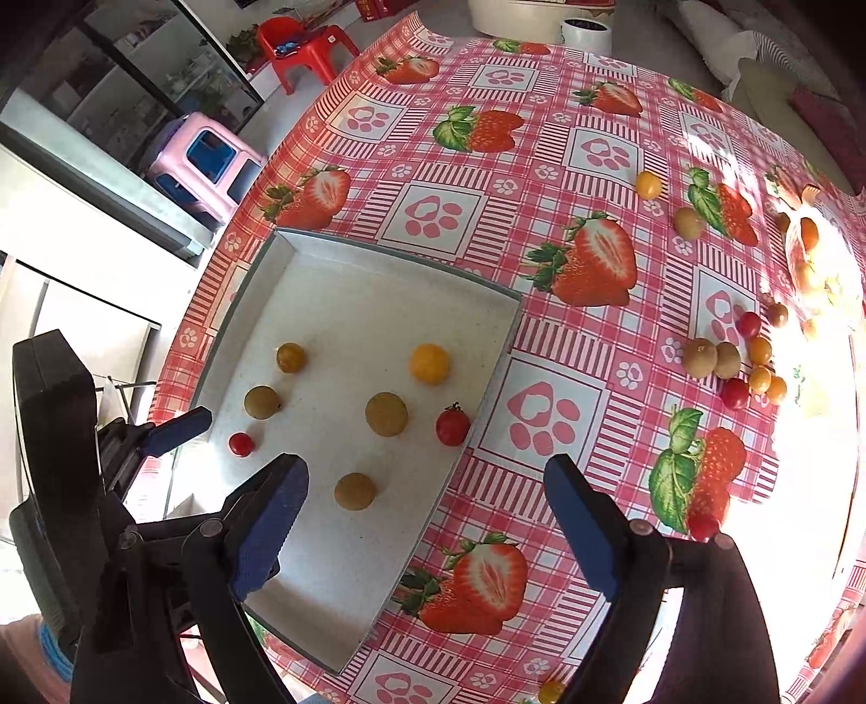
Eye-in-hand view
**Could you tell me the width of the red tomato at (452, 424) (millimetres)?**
I'd say 21 millimetres.

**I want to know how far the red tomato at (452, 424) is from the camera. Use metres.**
Around 0.191 metres.

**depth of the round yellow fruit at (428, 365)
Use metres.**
0.199 metres or so.

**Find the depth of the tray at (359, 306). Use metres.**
0.239 metres or so.

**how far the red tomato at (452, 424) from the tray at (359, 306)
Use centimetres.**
It's about 11.2 centimetres.

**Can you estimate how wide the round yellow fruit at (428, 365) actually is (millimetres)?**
Somewhere near 24 millimetres.

